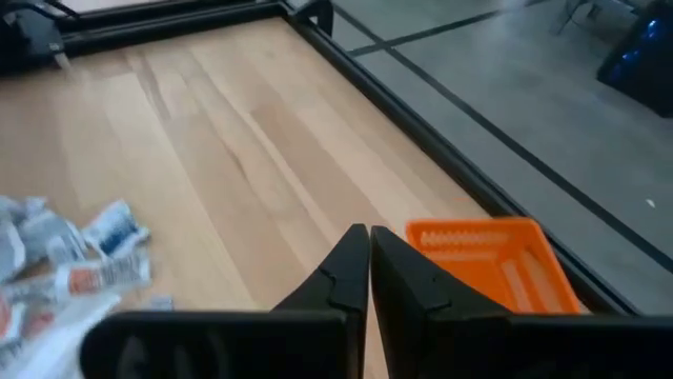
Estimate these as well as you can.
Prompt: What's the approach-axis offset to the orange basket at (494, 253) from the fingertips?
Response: around 16.2 centimeters

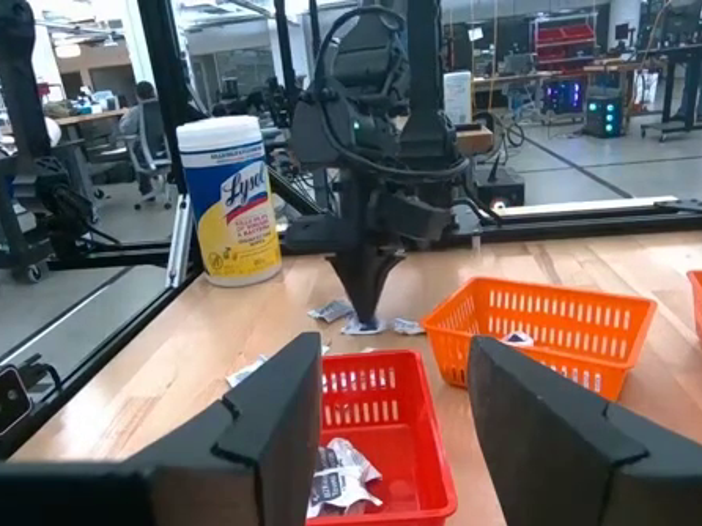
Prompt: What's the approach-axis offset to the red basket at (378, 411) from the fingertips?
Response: around 22.9 centimeters

